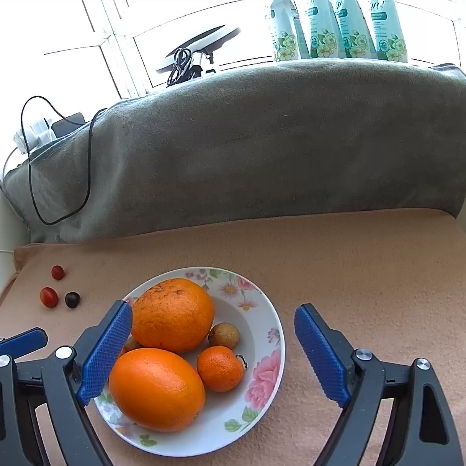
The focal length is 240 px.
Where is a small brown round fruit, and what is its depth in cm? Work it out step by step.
Location: (224, 334)
Edges: (209, 332), (240, 337)
Size in the image = √((240 − 209)² + (337 − 332)²) = 31 px
True size ≈ 2.5 cm
Distance = focal length × true size / size in the image = 240 × 2.5 / 31 = 19.4 cm
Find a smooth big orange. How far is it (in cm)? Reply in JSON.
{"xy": [153, 386], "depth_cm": 12.7}
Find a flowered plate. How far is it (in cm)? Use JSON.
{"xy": [230, 414], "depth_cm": 13.6}
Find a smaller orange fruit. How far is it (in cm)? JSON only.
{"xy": [219, 367], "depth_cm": 15.2}
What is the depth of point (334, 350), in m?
0.073
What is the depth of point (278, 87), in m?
0.176
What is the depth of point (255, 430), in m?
0.134
